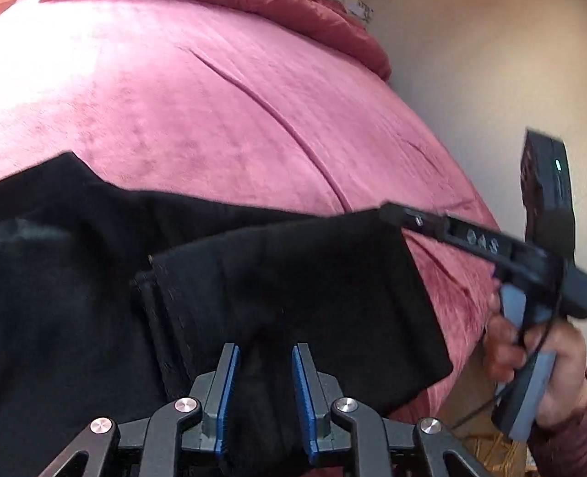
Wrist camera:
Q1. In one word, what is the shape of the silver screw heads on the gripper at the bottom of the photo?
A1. Round

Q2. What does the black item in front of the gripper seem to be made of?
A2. It seems to be made of soft, dark fabric.

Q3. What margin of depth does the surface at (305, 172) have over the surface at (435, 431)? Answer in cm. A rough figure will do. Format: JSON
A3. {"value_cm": 26}

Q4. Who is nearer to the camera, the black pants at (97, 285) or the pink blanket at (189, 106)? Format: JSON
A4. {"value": "black pants"}

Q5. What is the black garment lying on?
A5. A pink bed cover

